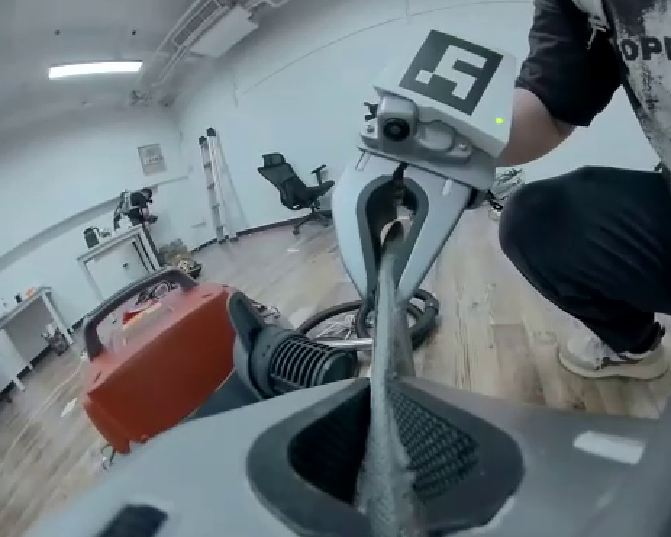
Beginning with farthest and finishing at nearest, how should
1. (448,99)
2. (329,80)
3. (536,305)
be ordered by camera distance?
(329,80), (536,305), (448,99)

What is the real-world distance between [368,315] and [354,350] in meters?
0.176

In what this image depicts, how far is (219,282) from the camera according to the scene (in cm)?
180.3

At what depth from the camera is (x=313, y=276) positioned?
4.344 ft

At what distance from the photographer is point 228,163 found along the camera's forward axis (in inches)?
135.59

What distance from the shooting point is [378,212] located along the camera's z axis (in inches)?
6.60

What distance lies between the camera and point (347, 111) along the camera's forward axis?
231.1cm

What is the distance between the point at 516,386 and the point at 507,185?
2124mm

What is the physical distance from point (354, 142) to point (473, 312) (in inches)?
98.01

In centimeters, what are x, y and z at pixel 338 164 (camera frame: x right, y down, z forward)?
(1.3, -133.0, 267.9)

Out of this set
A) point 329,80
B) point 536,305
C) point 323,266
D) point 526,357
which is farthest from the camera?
point 329,80

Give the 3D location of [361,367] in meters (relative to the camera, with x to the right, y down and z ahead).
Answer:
(0.071, 0.291, 0.601)

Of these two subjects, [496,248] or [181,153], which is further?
[181,153]

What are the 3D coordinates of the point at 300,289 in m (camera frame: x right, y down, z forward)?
(-0.194, 0.116, 1.218)

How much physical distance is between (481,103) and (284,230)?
10.546 ft

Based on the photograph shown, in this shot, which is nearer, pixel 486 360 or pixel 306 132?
pixel 486 360

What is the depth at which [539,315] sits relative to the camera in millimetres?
510

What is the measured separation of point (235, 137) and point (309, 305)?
3.441 meters

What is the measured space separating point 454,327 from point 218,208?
13.489 feet

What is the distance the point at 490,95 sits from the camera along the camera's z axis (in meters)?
0.092

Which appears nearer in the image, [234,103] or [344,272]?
[344,272]

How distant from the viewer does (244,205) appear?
3.720 meters

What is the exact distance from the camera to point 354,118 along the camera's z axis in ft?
7.600
